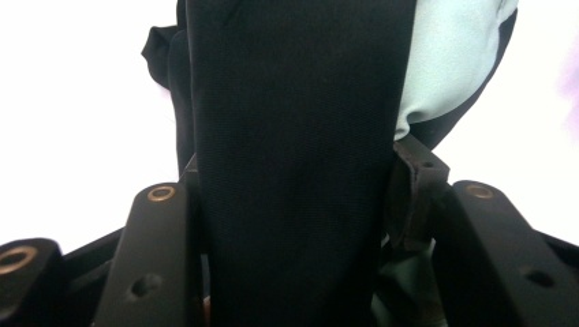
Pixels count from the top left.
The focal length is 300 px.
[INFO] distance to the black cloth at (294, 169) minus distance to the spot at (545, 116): -13.0 cm.
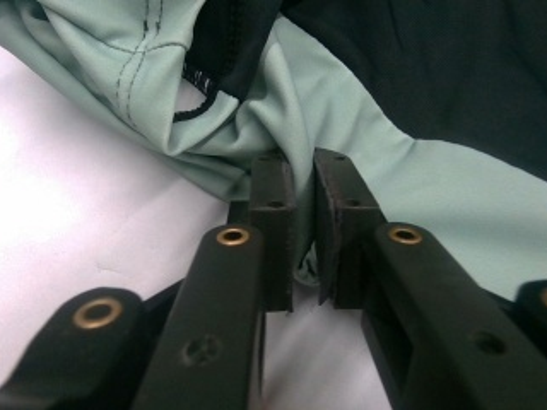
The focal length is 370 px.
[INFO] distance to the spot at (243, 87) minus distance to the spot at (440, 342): 5.2 cm.
